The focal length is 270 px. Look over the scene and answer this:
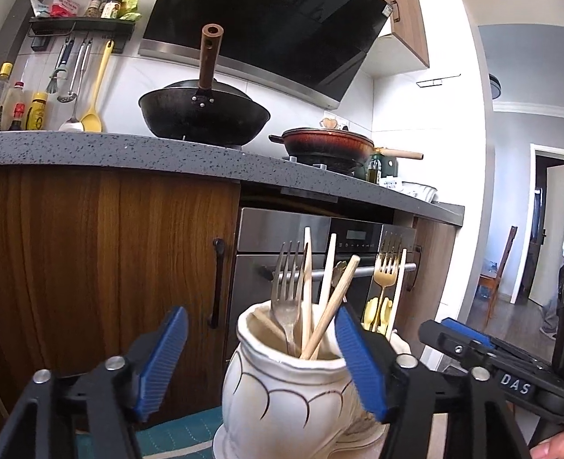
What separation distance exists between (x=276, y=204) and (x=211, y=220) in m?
0.148

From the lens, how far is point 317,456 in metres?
0.138

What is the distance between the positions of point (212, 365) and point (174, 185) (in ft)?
1.080

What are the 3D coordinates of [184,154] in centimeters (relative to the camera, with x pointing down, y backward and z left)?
(-10.2, -33.4, 12.9)

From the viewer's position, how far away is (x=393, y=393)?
6.7 centimetres

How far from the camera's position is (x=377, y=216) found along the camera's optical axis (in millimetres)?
780

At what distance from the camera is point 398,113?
1266 mm

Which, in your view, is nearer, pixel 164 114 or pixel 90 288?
pixel 90 288

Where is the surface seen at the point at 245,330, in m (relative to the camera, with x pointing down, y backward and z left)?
(0.058, -0.147, 0.021)

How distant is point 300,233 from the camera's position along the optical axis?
0.508 meters

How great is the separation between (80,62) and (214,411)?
996 mm

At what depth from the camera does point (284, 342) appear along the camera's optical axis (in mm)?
184

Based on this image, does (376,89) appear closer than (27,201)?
No

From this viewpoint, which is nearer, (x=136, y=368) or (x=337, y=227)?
(x=136, y=368)

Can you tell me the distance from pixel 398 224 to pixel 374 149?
266mm

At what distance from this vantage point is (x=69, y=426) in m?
0.048

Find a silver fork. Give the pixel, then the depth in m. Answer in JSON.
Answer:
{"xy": [287, 288], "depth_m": 0.191}

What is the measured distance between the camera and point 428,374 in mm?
69
